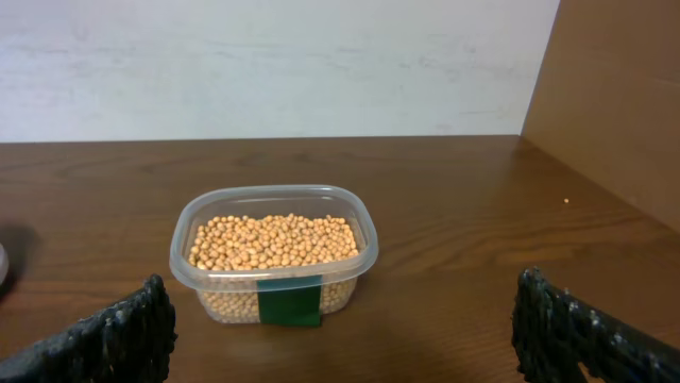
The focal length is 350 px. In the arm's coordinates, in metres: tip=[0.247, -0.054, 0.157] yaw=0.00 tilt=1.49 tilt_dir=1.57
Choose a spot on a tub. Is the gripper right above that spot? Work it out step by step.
Tub: pixel (214, 228)
Spot straight below the gripper: below the picture
Gap right in the picture ≈ -0.102 m
Gap up in the picture ≈ 0.174 m
Picture right, in the arm's axes = (cos(yaw), sin(yaw)) = (cos(0.00), sin(0.00)) = (1.000, 0.000)
Picture up, in the arm's axes = (-sin(yaw), cos(yaw)) = (0.000, 1.000)
Move = gap right * picture right + gap up * picture up = -0.102 * (1.000, 0.000) + 0.174 * (0.000, 1.000) = (-0.102, 0.174) m
New position = tip + move = (0.247, -0.054) + (-0.102, 0.174) = (0.145, 0.120) m
Length of the move = sqrt((-0.102)^2 + 0.174^2) = 0.202 m
Lined up (within 0.02 m)? 0.202 >= 0.02, so no
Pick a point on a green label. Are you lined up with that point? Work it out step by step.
Green label: pixel (289, 301)
Spot straight below the gripper: below the picture
Gap right in the picture ≈ -0.031 m
Gap up in the picture ≈ 0.117 m
Picture right, in the arm's axes = (cos(yaw), sin(yaw)) = (cos(0.00), sin(0.00)) = (1.000, 0.000)
Picture up, in the arm's axes = (-sin(yaw), cos(yaw)) = (0.000, 1.000)
Move = gap right * picture right + gap up * picture up = -0.031 * (1.000, 0.000) + 0.117 * (0.000, 1.000) = (-0.031, 0.117) m
New position = tip + move = (0.247, -0.054) + (-0.031, 0.117) = (0.216, 0.063) m
Length of the move = sqrt((-0.031)^2 + 0.117^2) = 0.121 m
Lined up (within 0.02 m)? 0.121 >= 0.02, so no
